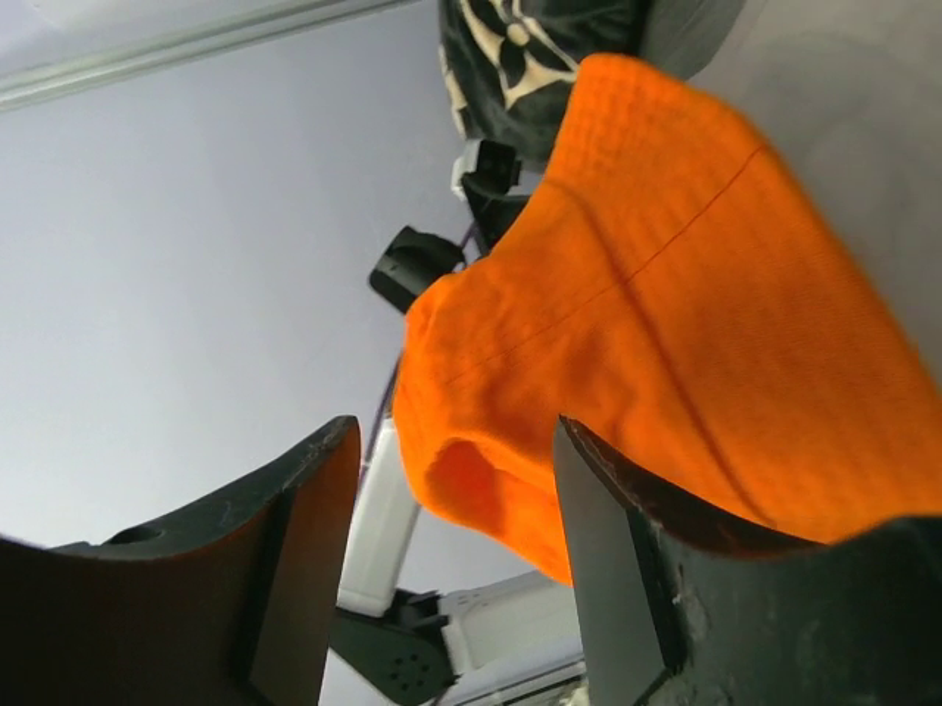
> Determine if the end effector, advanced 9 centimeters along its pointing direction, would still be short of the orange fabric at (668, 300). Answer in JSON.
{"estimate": false}
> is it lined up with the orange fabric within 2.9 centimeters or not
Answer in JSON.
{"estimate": false}
